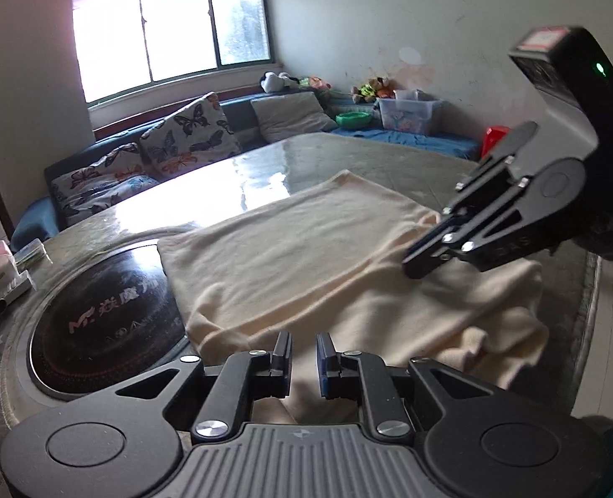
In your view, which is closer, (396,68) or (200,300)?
(200,300)

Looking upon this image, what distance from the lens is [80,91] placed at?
144.1cm

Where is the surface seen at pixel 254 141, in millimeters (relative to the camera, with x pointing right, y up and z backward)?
(-389, 817, -2242)

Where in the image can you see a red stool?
[496,135]

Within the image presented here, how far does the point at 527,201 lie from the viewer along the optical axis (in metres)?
0.14

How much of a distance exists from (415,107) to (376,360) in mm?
2181

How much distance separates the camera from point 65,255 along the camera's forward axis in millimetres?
385

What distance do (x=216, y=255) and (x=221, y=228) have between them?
0.180 feet

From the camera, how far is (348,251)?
29.4cm

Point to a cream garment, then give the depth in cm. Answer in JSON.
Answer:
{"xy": [301, 259], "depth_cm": 29.2}

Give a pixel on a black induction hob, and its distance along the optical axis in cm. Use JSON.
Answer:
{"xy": [105, 317], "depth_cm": 25.8}

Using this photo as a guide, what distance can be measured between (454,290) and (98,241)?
479mm

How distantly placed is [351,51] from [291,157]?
2332 millimetres

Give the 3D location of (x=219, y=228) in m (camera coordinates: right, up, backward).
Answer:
(-0.104, 0.026, -0.364)

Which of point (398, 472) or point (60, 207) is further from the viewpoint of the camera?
point (60, 207)

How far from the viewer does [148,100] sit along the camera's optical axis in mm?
2266

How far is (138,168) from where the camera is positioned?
1.70 metres

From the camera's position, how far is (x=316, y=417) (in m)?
0.14

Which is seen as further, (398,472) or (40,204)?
(40,204)

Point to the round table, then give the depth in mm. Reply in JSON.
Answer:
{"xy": [343, 154], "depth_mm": 599}

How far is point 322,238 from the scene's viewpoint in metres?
0.32
